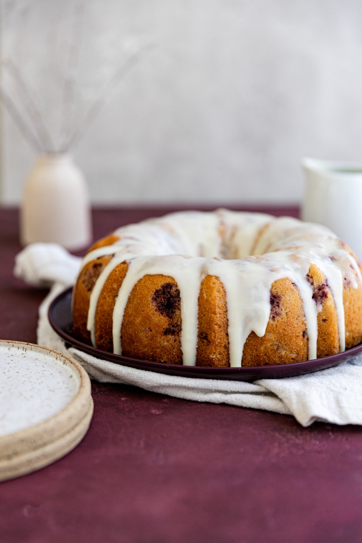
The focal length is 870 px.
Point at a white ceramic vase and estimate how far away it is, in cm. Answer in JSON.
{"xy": [56, 204], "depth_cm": 103.9}
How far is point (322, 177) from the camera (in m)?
0.880
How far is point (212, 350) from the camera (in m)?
0.696
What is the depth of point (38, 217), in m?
1.042
